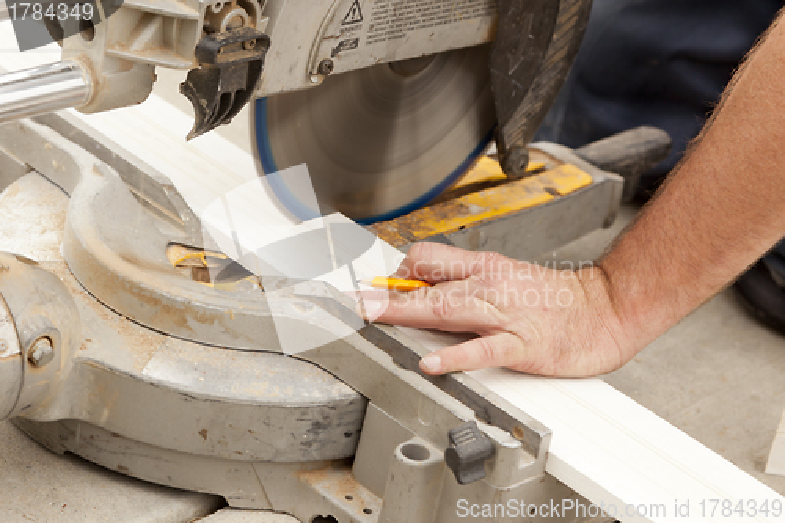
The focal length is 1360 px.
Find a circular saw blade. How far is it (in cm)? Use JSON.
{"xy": [380, 134], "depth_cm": 109.0}
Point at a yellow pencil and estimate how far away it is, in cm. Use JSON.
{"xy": [396, 283], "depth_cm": 93.1}
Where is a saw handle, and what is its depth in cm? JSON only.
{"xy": [628, 154], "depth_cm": 127.0}
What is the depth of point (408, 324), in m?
0.896
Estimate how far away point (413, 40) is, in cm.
99.0
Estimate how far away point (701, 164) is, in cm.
92.5
